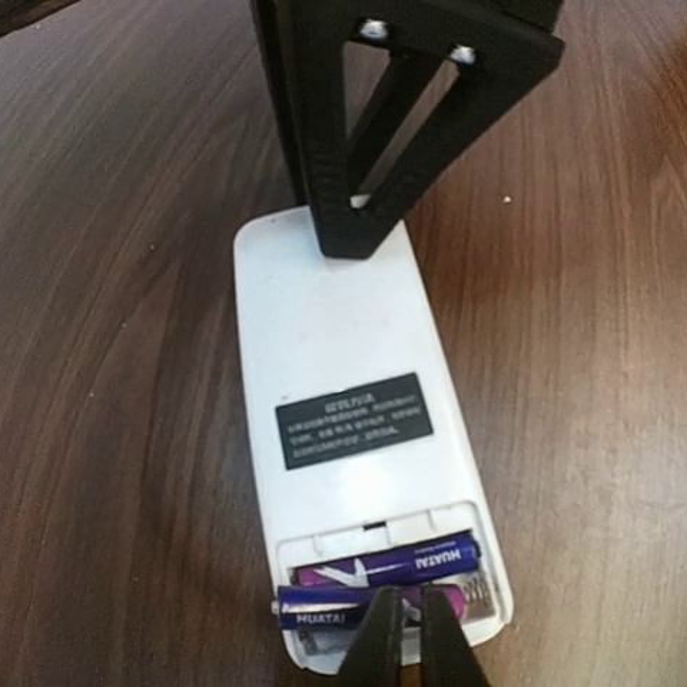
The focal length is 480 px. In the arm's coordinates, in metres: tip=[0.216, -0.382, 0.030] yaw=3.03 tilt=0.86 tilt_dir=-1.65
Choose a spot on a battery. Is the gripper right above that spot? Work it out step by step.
Battery: at (427, 561)
Going straight down, the gripper lands at: (411, 608)
Offset right in the picture: about 0.004 m
Offset up in the picture: about 0.010 m
Picture right, in the arm's axes = (cos(yaw), sin(yaw)) = (cos(3.03), sin(3.03)) = (-0.994, 0.111)
Picture up, in the arm's axes = (-sin(yaw), cos(yaw)) = (-0.111, -0.994)
Move = offset right * picture right + offset up * picture up = 0.004 * (-0.994, 0.111) + 0.010 * (-0.111, -0.994) = (-0.005, -0.009) m
New position = tip + move = (0.216, -0.382) + (-0.005, -0.009) = (0.211, -0.391) m
Distance to move = sqrt((-0.005)^2 + (-0.009)^2) = 0.010 m
Lined up (within 0.02 m)? 0.010 < 0.02, so yes
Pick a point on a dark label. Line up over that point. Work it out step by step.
Dark label: at (382, 414)
Going straight down, the gripper lands at: (411, 608)
Offset right in the picture: about -0.007 m
Offset up in the picture: about 0.045 m
Picture right, in the arm's axes = (cos(yaw), sin(yaw)) = (cos(3.03), sin(3.03)) = (-0.994, 0.111)
Picture up, in the arm's axes = (-sin(yaw), cos(yaw)) = (-0.111, -0.994)
Move = offset right * picture right + offset up * picture up = -0.007 * (-0.994, 0.111) + 0.045 * (-0.111, -0.994) = (0.002, -0.046) m
New position = tip + move = (0.216, -0.382) + (0.002, -0.046) = (0.218, -0.428) m
Distance to move = sqrt(0.002^2 + (-0.046)^2) = 0.046 m
Lined up before moving (within 0.02 m)? 0.046 >= 0.02, so no
